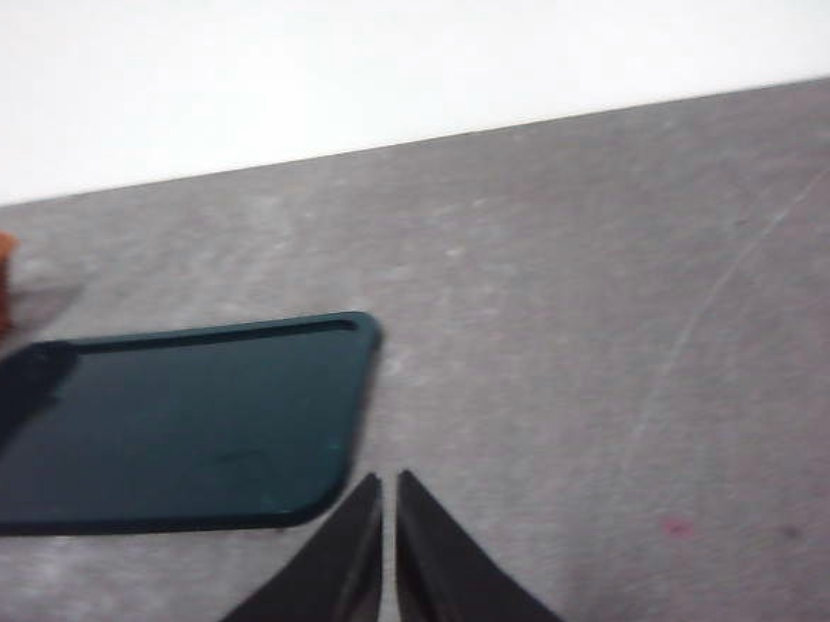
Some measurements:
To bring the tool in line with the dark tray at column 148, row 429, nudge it left.
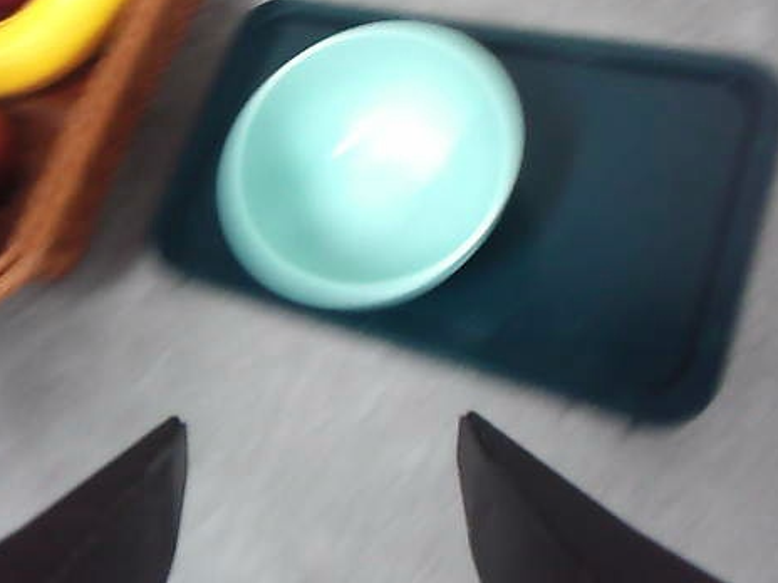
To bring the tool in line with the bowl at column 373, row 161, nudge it right.
